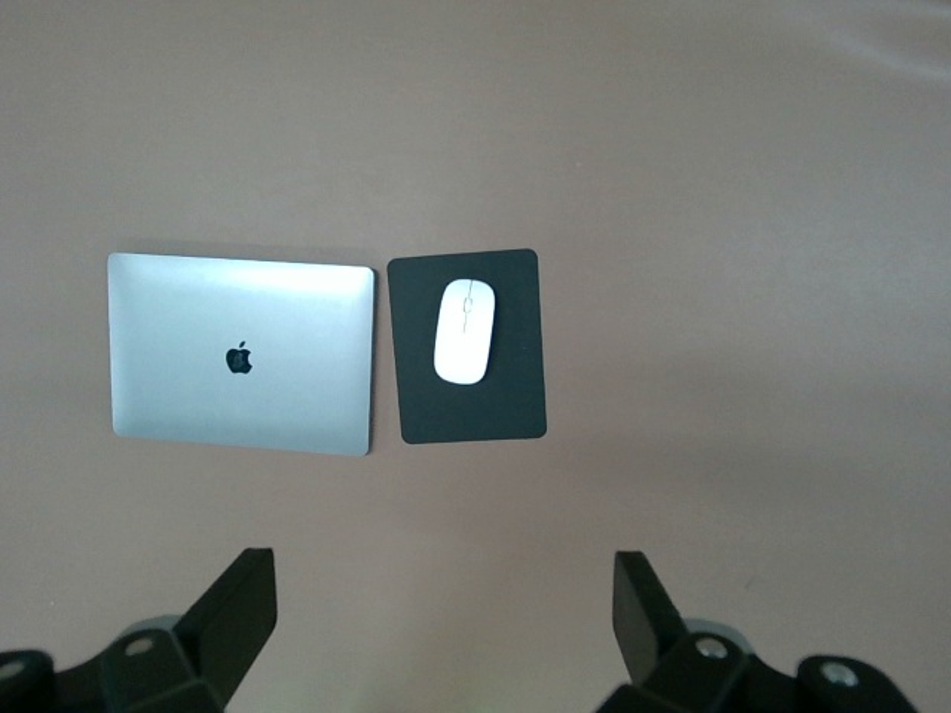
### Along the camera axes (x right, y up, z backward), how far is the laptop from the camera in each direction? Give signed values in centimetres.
(-27.4, 1.1, -64.3)

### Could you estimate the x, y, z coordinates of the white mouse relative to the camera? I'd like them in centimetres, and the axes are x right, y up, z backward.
(-1.4, 5.5, -61.0)

